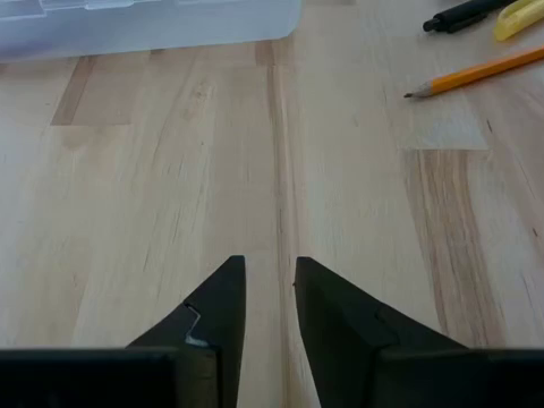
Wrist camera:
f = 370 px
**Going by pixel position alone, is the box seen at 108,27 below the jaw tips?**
no

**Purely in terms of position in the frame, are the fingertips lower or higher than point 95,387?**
higher

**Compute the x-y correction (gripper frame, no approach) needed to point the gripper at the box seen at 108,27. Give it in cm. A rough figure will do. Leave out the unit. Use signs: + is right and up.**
(-9, 8)

